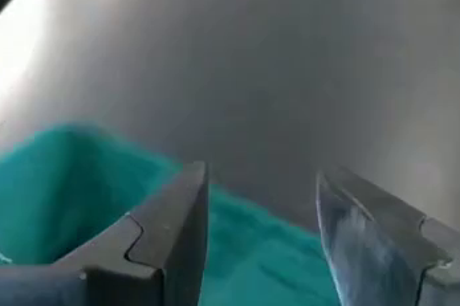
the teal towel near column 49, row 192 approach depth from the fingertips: 7 cm
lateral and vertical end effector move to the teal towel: 9 cm to the left and 5 cm down
